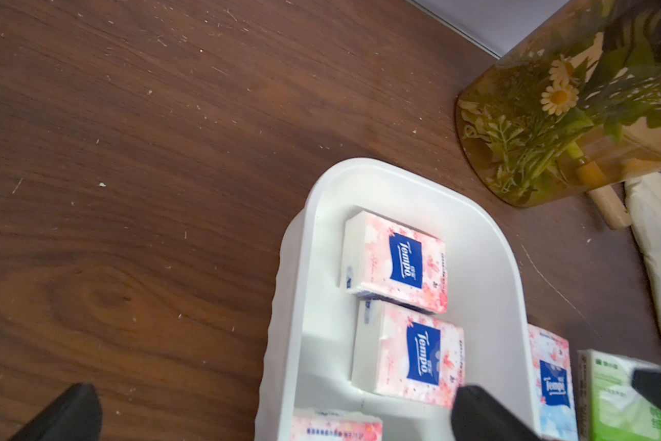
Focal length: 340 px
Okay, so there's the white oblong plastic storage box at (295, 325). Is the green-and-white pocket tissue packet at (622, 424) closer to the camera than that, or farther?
farther
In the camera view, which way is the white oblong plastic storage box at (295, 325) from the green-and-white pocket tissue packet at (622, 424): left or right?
left
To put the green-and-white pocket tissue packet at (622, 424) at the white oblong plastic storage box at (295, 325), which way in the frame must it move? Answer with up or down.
up
